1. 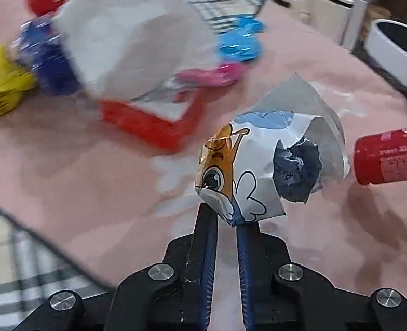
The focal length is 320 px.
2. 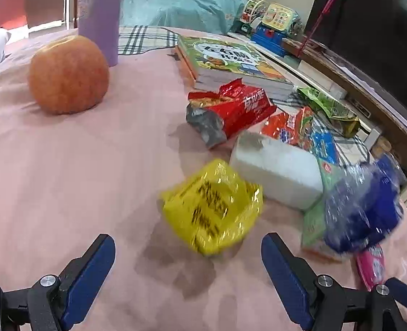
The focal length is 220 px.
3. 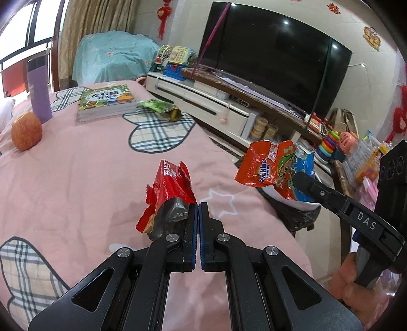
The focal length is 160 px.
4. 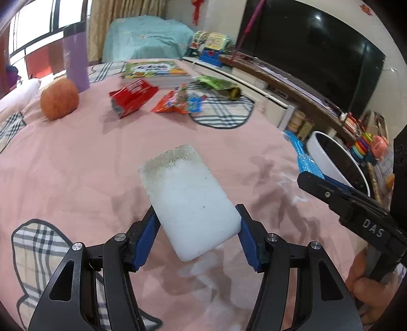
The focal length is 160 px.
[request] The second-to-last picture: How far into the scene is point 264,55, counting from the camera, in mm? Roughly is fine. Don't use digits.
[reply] Eight hundred eighty-nine millimetres.
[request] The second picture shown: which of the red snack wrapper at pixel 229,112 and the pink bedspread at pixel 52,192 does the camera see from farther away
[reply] The red snack wrapper.
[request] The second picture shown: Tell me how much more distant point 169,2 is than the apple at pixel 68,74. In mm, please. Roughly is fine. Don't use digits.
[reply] One thousand twenty-four millimetres.
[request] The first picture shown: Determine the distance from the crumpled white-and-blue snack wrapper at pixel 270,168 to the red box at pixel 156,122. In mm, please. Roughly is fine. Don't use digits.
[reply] One hundred thirteen millimetres.
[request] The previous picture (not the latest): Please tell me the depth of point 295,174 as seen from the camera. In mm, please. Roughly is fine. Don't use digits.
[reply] One hundred thirty-nine millimetres.
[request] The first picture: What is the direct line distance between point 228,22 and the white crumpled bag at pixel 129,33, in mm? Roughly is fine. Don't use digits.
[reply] Two hundred twenty-four millimetres.
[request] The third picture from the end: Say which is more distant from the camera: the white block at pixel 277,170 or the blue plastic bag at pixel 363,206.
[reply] The white block.
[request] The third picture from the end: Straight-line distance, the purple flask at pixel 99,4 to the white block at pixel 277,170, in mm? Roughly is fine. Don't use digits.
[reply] Two hundred ninety millimetres.
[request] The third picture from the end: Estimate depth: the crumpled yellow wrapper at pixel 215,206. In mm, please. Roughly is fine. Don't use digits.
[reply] One hundred twenty-two millimetres.
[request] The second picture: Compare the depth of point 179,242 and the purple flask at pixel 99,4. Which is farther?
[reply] The purple flask at pixel 99,4.
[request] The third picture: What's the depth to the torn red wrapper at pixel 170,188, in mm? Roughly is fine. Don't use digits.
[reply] One hundred twenty-two millimetres.
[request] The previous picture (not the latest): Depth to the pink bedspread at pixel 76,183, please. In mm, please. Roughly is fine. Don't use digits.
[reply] One hundred ninety-two millimetres.
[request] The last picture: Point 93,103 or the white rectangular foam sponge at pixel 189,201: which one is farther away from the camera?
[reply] Point 93,103.
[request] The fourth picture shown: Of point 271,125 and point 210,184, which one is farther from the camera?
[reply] Point 271,125.
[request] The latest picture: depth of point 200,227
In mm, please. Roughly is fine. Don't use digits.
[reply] Ninety-one millimetres.
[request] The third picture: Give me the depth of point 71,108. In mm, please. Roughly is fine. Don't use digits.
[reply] Three hundred thirty-eight millimetres.
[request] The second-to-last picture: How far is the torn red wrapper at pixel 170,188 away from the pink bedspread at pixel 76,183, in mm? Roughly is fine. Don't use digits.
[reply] One hundred eighty millimetres.
